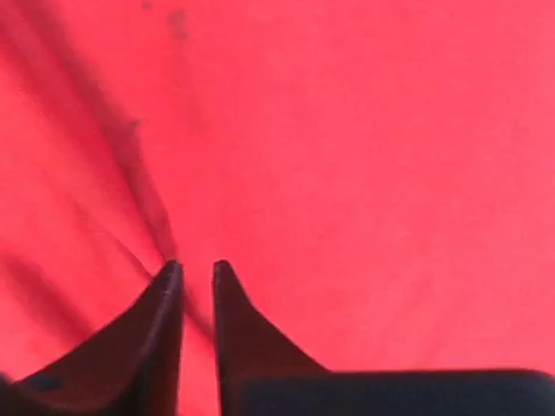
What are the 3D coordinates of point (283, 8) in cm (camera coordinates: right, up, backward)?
(0.1, 5.8, -16.7)

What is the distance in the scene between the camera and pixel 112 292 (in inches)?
7.95

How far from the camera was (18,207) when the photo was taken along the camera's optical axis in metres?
0.182

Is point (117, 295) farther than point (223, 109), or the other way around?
point (117, 295)

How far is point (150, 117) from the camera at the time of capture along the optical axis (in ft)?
0.575

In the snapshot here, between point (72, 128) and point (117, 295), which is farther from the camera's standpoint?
point (117, 295)

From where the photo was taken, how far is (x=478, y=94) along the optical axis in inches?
7.44

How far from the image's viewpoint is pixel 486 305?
9.04 inches

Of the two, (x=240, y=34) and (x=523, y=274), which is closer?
(x=240, y=34)

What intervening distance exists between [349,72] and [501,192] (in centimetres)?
7.2

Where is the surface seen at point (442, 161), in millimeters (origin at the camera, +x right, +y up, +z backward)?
(55, 16, -198)

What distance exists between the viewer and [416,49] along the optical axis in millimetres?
179

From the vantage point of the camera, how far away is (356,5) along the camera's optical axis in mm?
170

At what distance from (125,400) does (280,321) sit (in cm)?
15.1

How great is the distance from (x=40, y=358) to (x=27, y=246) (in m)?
0.049

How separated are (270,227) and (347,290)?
0.041 metres

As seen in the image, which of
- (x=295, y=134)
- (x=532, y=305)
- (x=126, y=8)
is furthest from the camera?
(x=532, y=305)

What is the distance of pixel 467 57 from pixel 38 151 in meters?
0.137

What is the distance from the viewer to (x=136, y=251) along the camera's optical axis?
0.635ft

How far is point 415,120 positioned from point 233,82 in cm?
6.0

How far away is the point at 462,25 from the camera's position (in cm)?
17.8

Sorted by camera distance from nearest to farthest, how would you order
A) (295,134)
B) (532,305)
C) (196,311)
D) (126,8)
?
(126,8), (295,134), (196,311), (532,305)

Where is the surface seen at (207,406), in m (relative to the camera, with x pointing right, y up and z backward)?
(-0.029, -0.080, -0.231)
